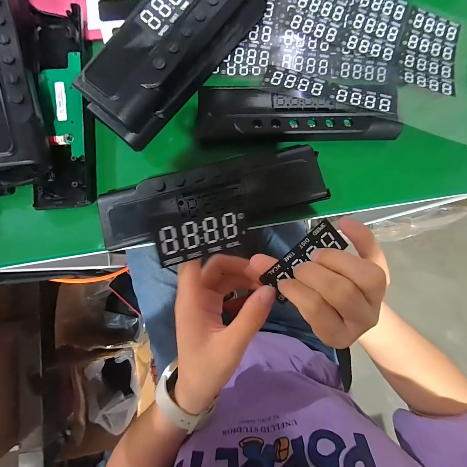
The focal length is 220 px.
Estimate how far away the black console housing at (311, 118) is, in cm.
27.1
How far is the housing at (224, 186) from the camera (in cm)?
25.6
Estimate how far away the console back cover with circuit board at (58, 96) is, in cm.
27.2
